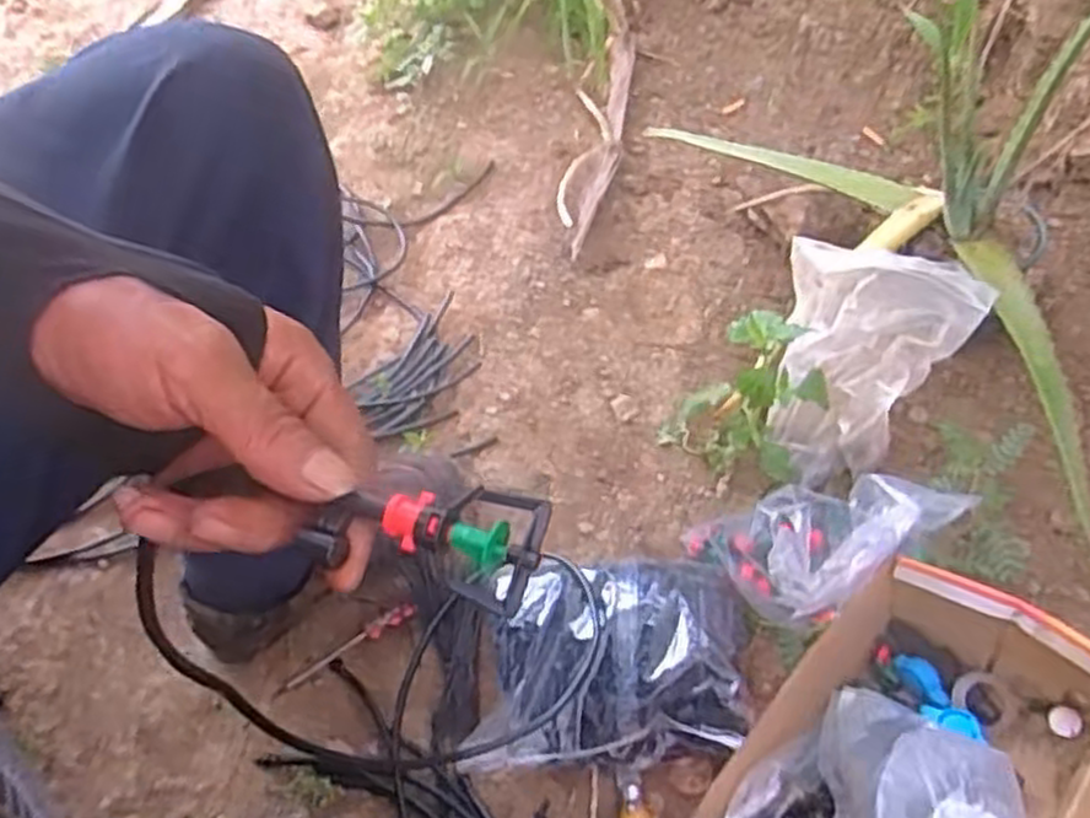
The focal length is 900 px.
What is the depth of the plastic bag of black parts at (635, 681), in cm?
68.9
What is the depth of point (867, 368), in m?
0.750
